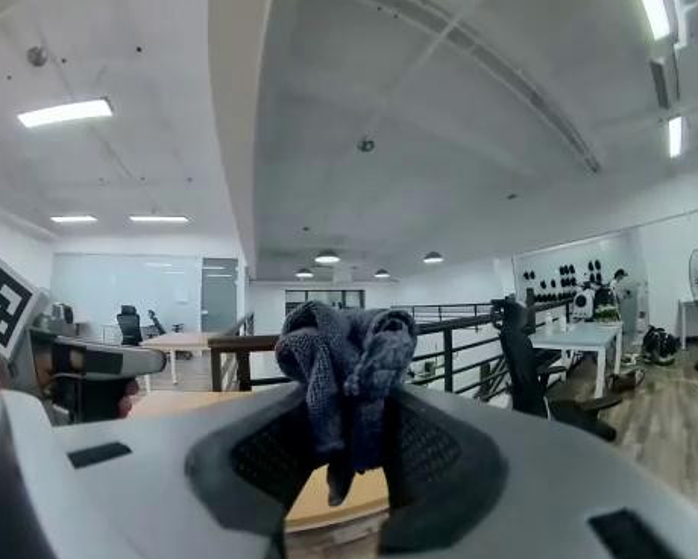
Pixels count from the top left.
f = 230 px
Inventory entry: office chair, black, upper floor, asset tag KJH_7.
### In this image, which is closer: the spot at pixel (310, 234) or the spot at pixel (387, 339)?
spot at pixel (387, 339)

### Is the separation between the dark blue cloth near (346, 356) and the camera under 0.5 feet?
Yes

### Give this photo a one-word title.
Workspace

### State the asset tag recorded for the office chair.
The office chair's asset tag is KJH_7.

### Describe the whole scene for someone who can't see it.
A wide-angle view from a gripper shows an open indoor workspace with white walls, a pale ceiling and bright lights. There are desks, black office chairs and a railing, with a glass-walled area on the left and a wood-look floor on the right. A bunched-up piece of fabric hangs in the gripper's jaws in the foreground.

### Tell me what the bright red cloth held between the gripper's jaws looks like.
The cloth between the jaws is actually dark greyish blue, not bright red, and it looks crumpled with a textured weave.

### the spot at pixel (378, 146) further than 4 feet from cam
Yes

